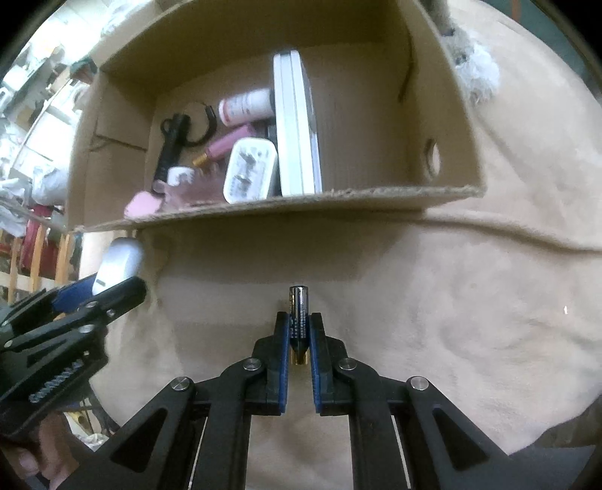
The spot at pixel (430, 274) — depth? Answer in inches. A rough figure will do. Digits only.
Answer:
5
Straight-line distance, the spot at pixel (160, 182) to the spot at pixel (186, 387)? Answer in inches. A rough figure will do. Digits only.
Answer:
7
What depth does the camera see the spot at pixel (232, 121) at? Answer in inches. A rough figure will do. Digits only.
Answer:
6
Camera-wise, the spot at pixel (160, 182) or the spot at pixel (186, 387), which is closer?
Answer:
spot at pixel (186, 387)
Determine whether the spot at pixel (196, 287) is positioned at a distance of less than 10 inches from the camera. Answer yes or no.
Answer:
yes
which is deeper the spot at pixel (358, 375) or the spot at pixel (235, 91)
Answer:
spot at pixel (235, 91)
